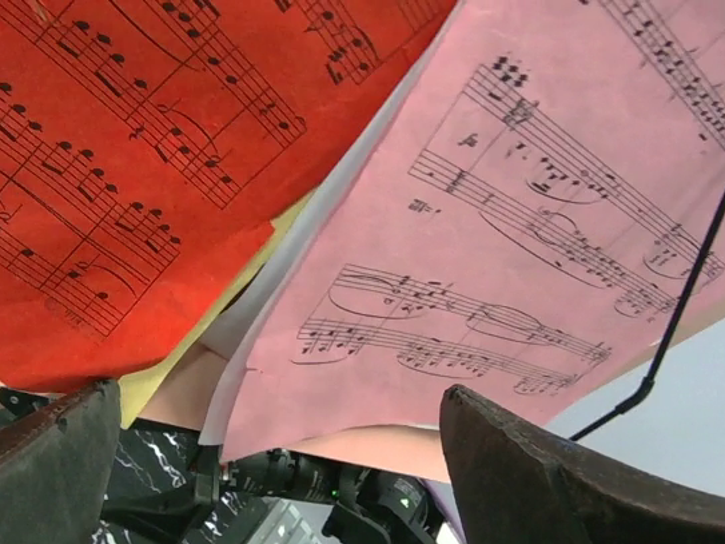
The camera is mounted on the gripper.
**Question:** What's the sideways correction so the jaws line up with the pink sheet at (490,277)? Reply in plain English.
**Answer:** I need to move sideways to line up with the pink sheet at (490,277), and the move is 0.071 meters right.

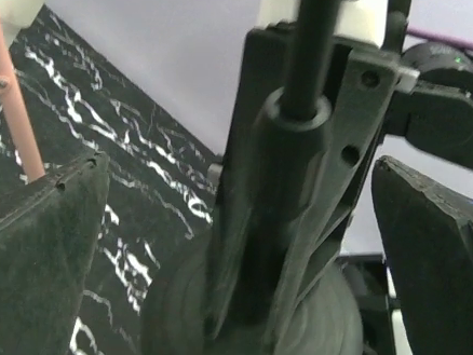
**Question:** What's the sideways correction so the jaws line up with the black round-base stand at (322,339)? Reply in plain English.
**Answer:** I need to move sideways to line up with the black round-base stand at (322,339), and the move is 0.039 meters right.

